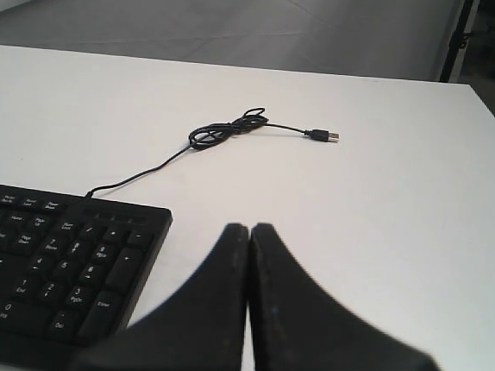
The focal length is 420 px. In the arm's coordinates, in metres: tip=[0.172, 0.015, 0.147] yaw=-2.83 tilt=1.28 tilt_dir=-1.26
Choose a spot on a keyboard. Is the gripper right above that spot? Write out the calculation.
Keyboard: pixel (50, 265)
Spot straight below the gripper: below the image
Offset right in the image: about -0.121 m
Offset up in the image: about 0.105 m
Image right, in the arm's axes = (cos(yaw), sin(yaw)) = (cos(-2.83), sin(-2.83)) = (-0.952, -0.307)
Image up, in the arm's axes = (-sin(yaw), cos(yaw)) = (0.307, -0.952)
Move = offset right * image right + offset up * image up = -0.121 * (-0.952, -0.307) + 0.105 * (0.307, -0.952) = (0.147, -0.063) m
Goal = tip + move = (0.172, 0.015) + (0.147, -0.063) = (0.319, -0.048) m
Distance to move = sqrt(0.147^2 + (-0.063)^2) = 0.160 m
Lined up (within 0.02 m)? 0.160 >= 0.02, so no
